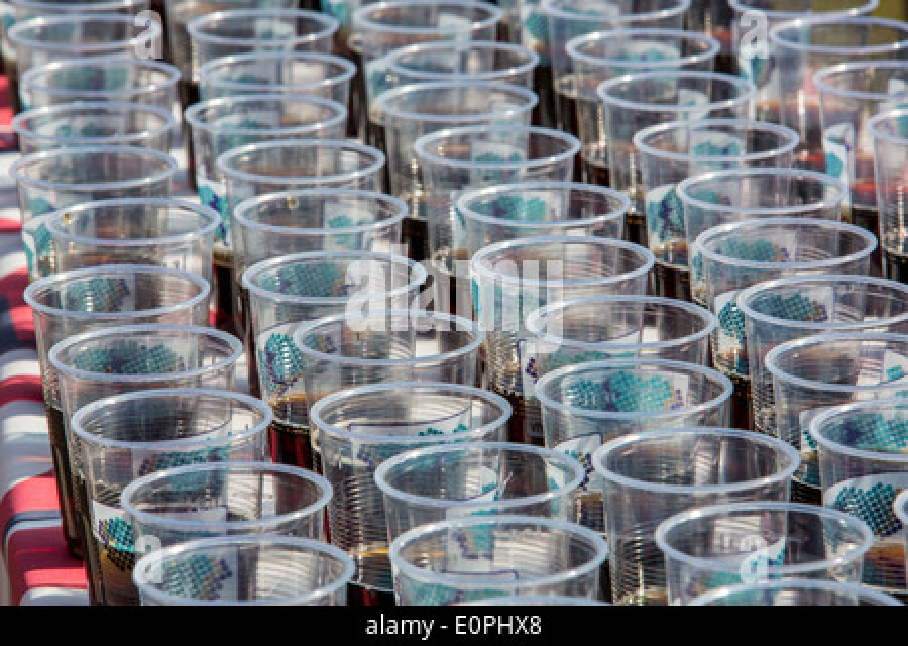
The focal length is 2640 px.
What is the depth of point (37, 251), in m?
1.184
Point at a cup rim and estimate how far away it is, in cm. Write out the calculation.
Position in the image: (245, 540)
Edges: (134, 570), (354, 566)
Size in pixels = sqrt((354 - 134)**2 + (570 - 566)**2) = 220 px
Real size ~ 7.2 cm
Distance from the camera = focal length * real size / size in pixels = 2640 * 7.2 / 220 = 86.4 cm
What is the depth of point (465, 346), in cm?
102.6
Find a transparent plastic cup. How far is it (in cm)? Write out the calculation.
Position in the image: (485, 556)
Edges: (392, 566), (608, 554)
Size in pixels = sqrt((608 - 392)**2 + (566 - 554)**2) = 216 px
Real size ~ 7.2 cm
Distance from the camera = focal length * real size / size in pixels = 2640 * 7.2 / 216 = 88.0 cm
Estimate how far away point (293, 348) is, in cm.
105.5
